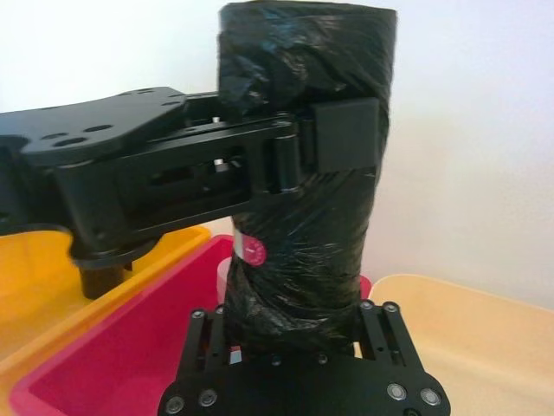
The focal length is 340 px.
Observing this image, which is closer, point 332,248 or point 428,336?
point 332,248

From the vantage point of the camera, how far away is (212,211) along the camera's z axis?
0.288ft

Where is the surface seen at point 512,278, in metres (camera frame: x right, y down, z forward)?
(0.269, 0.081, 0.387)

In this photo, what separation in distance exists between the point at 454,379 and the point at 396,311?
0.827 ft

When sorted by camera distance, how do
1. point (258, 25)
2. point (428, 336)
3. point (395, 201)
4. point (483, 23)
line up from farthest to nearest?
point (395, 201) → point (428, 336) → point (483, 23) → point (258, 25)

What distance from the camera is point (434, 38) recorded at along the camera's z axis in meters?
0.34

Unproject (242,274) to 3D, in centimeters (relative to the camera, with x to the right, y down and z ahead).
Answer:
(-1.2, 2.3, 11.9)

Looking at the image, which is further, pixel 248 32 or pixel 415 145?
pixel 415 145

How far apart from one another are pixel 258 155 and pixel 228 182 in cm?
1.1

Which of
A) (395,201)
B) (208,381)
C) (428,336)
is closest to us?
(208,381)

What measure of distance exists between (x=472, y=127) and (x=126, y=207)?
1.229ft

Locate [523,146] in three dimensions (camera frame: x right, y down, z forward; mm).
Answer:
(247, -62, 340)

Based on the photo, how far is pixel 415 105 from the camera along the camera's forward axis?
36.4cm

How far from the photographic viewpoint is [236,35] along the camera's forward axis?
3.37 inches

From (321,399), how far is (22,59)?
2.281 feet

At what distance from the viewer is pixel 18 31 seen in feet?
1.75

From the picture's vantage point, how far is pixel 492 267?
15.38 inches

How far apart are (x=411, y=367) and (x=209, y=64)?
42.2 centimetres

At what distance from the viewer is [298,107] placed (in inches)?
3.50

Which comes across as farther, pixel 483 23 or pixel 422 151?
pixel 422 151

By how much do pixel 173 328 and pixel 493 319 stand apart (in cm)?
31.5

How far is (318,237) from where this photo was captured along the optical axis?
0.10 m

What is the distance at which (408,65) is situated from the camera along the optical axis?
353 mm
